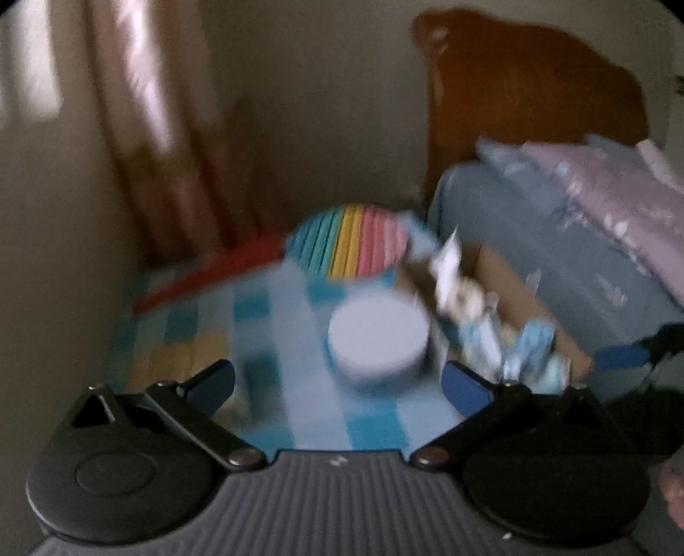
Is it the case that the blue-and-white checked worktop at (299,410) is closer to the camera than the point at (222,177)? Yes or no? Yes
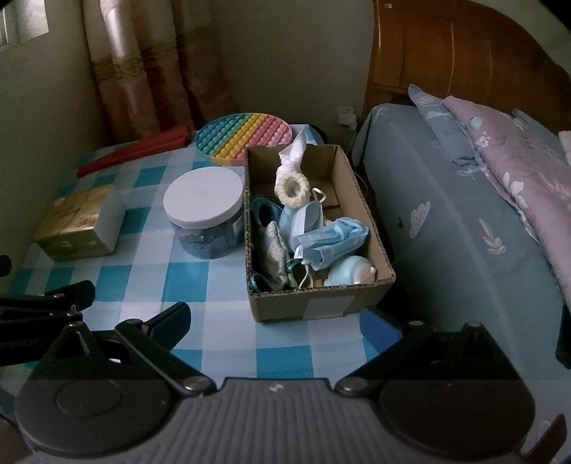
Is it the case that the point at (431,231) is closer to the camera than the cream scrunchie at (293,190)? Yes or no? No
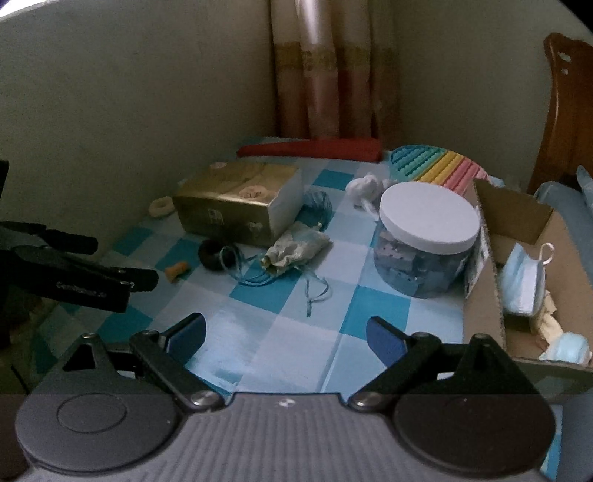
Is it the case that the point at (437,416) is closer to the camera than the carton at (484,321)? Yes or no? Yes
